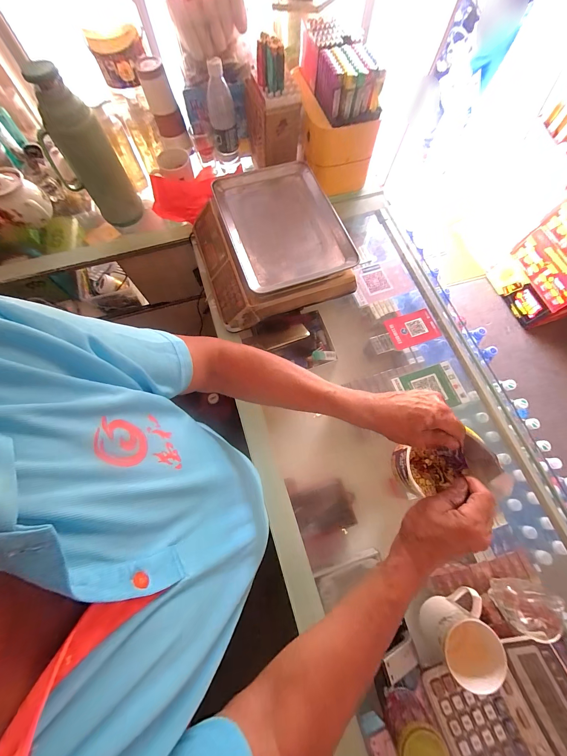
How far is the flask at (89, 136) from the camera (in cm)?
61.8
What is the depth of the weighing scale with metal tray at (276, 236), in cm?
62.3
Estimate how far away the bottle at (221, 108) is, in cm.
69.4
